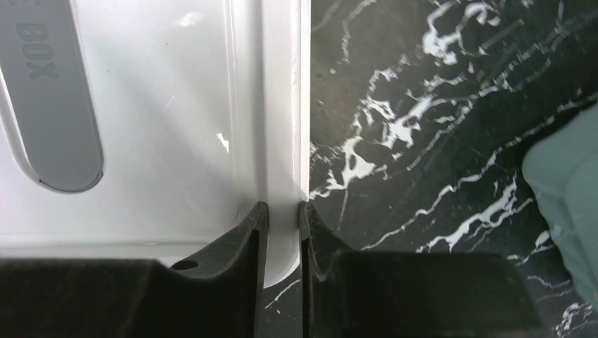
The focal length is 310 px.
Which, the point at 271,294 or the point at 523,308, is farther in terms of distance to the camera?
the point at 271,294

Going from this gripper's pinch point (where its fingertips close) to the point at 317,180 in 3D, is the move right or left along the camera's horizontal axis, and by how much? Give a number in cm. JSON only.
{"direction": "right", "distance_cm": 1.9}

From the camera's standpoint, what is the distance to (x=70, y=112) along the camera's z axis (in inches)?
5.57

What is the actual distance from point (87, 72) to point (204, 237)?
0.098 metres

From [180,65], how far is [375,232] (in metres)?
0.159

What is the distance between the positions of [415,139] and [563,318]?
0.247 meters

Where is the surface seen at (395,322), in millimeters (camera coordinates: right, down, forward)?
(9, 15, 29)

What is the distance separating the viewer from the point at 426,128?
190 mm

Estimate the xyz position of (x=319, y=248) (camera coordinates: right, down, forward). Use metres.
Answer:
(0.005, 0.021, 0.086)

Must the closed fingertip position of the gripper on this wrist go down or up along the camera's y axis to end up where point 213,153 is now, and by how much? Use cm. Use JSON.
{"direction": "up", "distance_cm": 2.7}

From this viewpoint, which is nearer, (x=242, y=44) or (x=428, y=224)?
(x=242, y=44)

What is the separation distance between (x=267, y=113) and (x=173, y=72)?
0.047 meters

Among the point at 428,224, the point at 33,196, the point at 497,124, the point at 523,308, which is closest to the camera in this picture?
the point at 523,308

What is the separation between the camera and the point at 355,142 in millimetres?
187

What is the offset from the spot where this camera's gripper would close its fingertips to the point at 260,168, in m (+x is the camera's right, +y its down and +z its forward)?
(-0.011, -0.019, 0.002)

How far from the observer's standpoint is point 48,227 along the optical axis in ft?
0.528

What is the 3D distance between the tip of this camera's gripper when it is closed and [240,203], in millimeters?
26

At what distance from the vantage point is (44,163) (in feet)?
0.488

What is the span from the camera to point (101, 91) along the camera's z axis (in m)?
0.140

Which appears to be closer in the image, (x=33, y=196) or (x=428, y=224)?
(x=33, y=196)

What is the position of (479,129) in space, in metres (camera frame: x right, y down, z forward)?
(0.116, -0.027, 0.195)

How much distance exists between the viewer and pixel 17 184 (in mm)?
152

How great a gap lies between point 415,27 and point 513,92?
0.079 m

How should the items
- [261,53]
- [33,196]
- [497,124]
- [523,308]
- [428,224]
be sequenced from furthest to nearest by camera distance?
[428,224], [497,124], [33,196], [261,53], [523,308]

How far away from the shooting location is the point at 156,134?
0.148 metres

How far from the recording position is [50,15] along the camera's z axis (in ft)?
0.433

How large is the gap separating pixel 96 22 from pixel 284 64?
0.084 m
